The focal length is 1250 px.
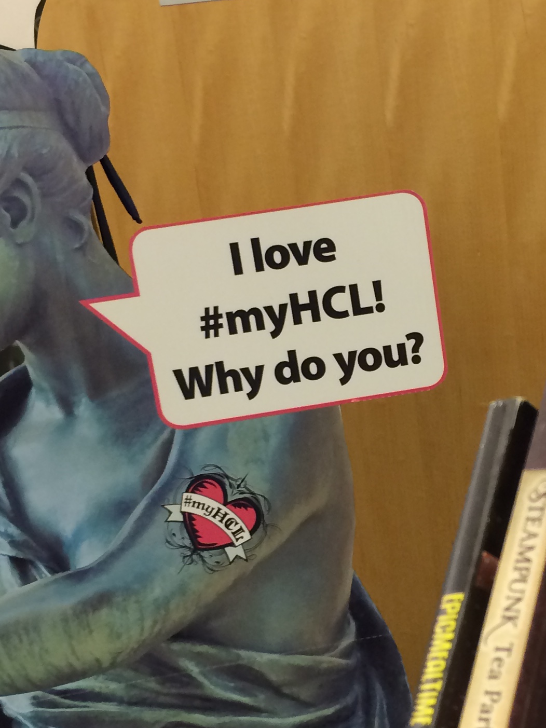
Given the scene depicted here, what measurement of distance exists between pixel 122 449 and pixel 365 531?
1.30ft

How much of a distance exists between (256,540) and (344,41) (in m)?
0.42

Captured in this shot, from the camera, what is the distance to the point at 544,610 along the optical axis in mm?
466

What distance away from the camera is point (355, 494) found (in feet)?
3.64

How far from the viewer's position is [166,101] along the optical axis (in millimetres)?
1043

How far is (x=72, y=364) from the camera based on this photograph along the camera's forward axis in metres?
0.80

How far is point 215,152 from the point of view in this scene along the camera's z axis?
1.05m

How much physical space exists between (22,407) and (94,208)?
0.15 meters

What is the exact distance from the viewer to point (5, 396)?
0.84 metres

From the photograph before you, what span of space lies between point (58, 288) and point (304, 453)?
182 mm

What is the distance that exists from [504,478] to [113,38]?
2.08 feet

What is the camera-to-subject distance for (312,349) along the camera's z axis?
739mm

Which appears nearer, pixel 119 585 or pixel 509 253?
pixel 119 585

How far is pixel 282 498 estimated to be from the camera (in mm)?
795

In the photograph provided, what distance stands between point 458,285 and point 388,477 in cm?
19

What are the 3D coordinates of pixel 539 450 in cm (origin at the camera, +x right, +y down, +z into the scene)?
(11, 3, 50)

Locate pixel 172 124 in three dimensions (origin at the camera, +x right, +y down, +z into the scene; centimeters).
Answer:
(-8, -19, 105)

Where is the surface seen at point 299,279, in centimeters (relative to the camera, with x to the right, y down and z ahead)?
(2, -5, 73)

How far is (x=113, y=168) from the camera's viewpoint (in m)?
0.90

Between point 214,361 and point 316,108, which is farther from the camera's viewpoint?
point 316,108

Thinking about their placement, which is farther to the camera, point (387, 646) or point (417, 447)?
point (417, 447)
